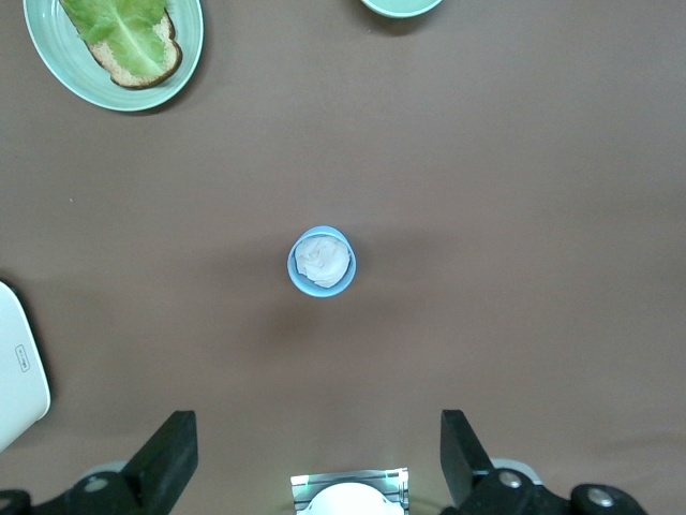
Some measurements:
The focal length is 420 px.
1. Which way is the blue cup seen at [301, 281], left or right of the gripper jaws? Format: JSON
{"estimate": "left"}
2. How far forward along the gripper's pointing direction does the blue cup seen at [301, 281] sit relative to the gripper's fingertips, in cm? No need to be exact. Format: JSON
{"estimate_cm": 34}
